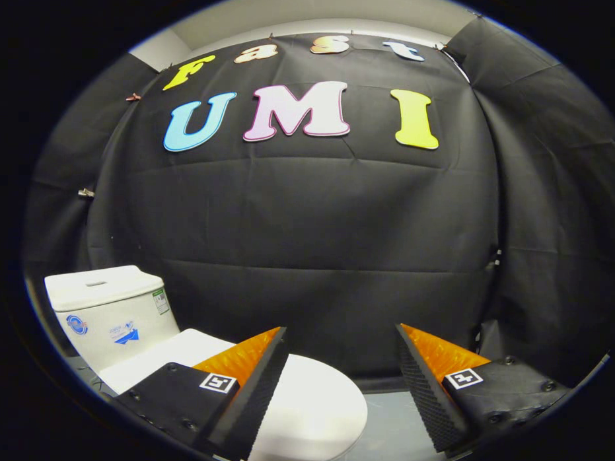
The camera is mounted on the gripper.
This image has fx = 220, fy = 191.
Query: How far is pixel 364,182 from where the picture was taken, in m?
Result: 0.630 m
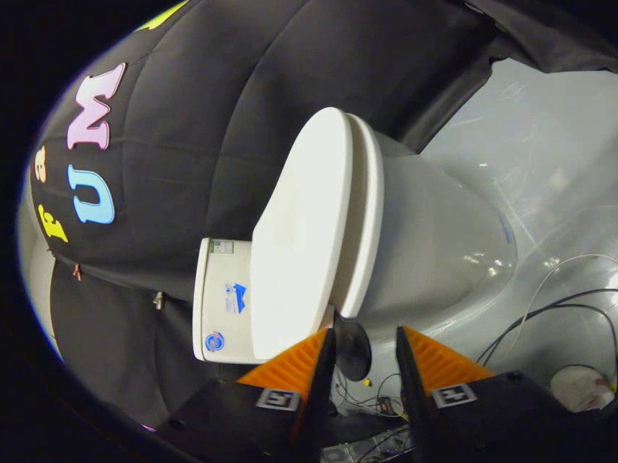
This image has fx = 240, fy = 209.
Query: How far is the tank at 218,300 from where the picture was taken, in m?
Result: 0.503 m
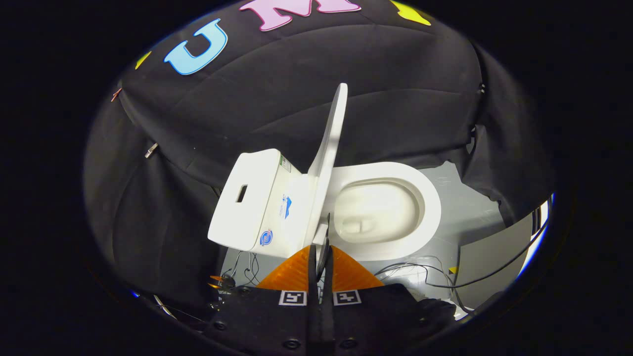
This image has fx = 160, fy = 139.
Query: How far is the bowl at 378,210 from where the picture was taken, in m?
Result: 0.638 m
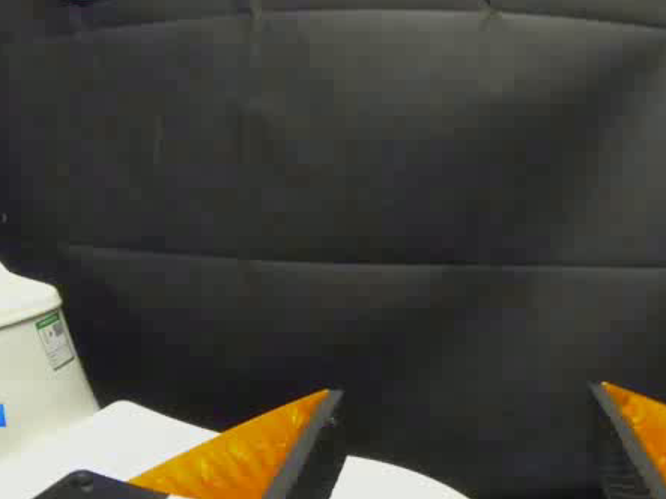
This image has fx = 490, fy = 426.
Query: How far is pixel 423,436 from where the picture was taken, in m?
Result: 0.695 m
